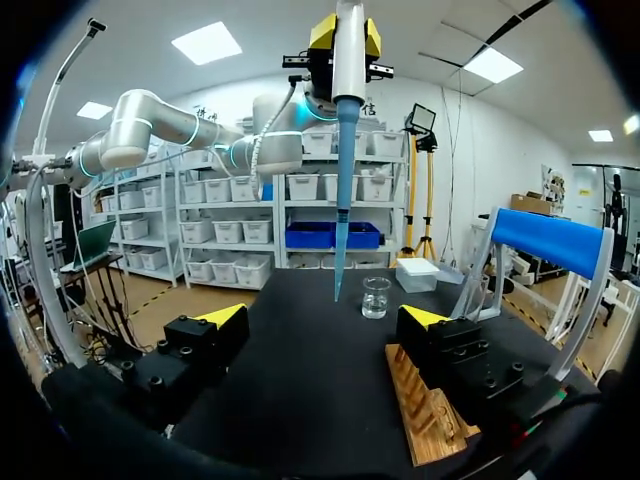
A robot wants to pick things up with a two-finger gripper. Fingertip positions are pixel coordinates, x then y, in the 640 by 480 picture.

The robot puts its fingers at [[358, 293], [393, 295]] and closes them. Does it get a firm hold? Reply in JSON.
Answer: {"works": true}

